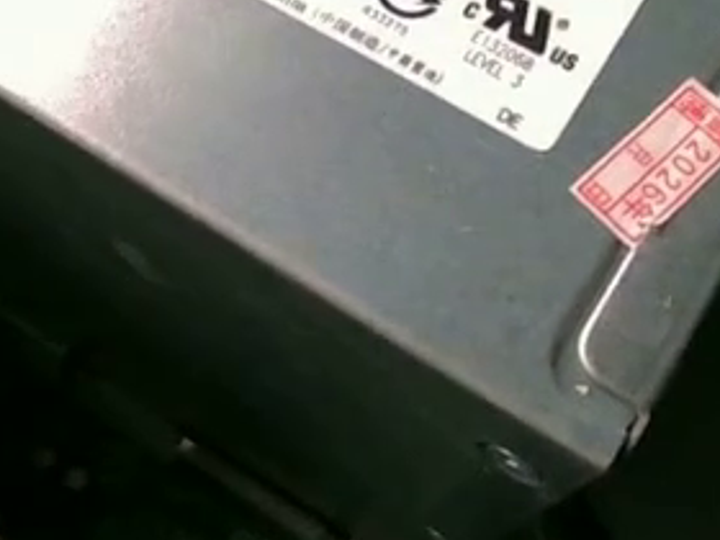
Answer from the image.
What depth does the camera see the power supply at [315, 9] at? Reply in plain English. Answer: Relative to the camera, the power supply at [315, 9] sits at a depth of 8.3 centimetres.
Estimate depth: point [574, 243]. Reply in plain English. Answer: The photo places point [574, 243] at a depth of 7.6 centimetres.
What's farther from the viewpoint: point [16, 351] or point [433, 127]? Reply in plain English. Answer: Between point [433, 127] and point [16, 351], the one that lies farther from the camera is point [16, 351].
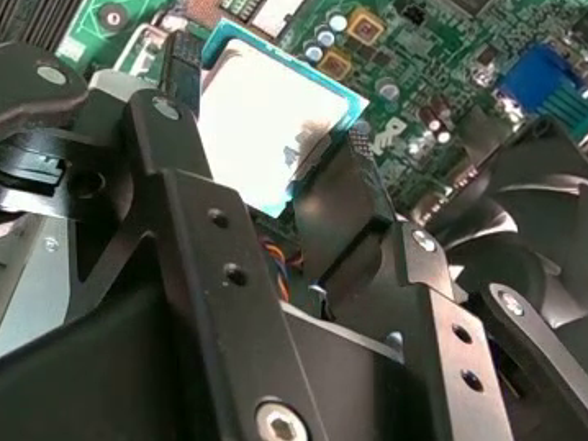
What depth does the camera see the cpu at [267, 120] at? Reply in plain English. Answer: Relative to the camera, the cpu at [267, 120] sits at a depth of 14.4 centimetres.
Estimate depth: point [423, 435]. Reply in plain English. Answer: The photo places point [423, 435] at a depth of 8.4 centimetres.
What's farther from the viewpoint: point [312, 41] or point [217, 305]? Reply in plain English. Answer: Between point [217, 305] and point [312, 41], the one that lies farther from the camera is point [312, 41].
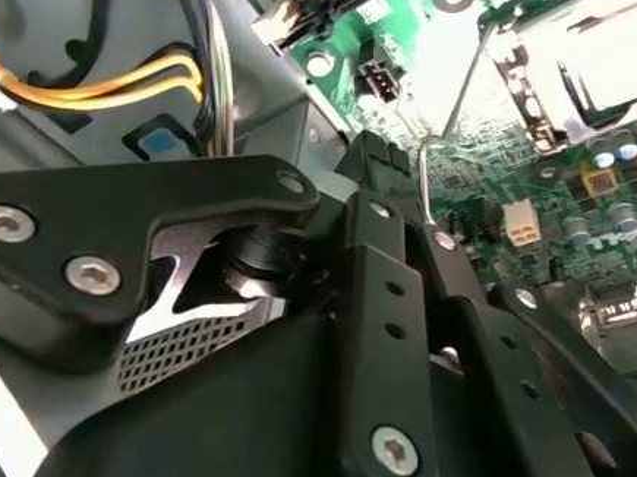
What depth does the camera see point [194, 378] at? Reply in plain English. Answer: Relative to the camera, point [194, 378] sits at a depth of 7.3 centimetres.
Estimate depth: point [421, 70]. Reply in plain English. Answer: The photo places point [421, 70] at a depth of 17.2 centimetres.
What's farther from the viewpoint: point [255, 179] or point [601, 198]? Reply in plain English. Answer: Between point [601, 198] and point [255, 179], the one that lies farther from the camera is point [601, 198].
